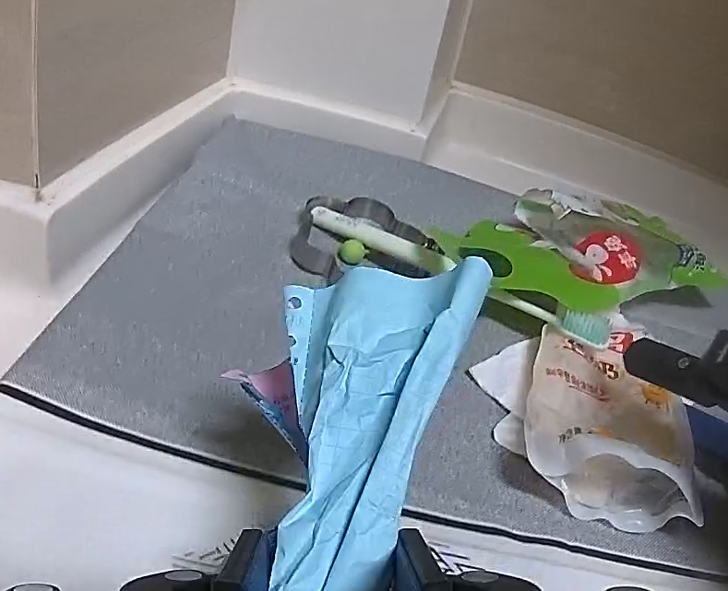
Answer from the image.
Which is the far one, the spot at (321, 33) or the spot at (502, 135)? The spot at (502, 135).
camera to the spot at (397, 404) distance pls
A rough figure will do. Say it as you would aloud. One hundred fifty-six millimetres.
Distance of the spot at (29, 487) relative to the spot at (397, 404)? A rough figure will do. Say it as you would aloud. One hundred fifty-one millimetres.
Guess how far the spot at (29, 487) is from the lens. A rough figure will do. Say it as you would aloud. Two hundred twenty-two millimetres.
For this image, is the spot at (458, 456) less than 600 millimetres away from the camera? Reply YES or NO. YES.
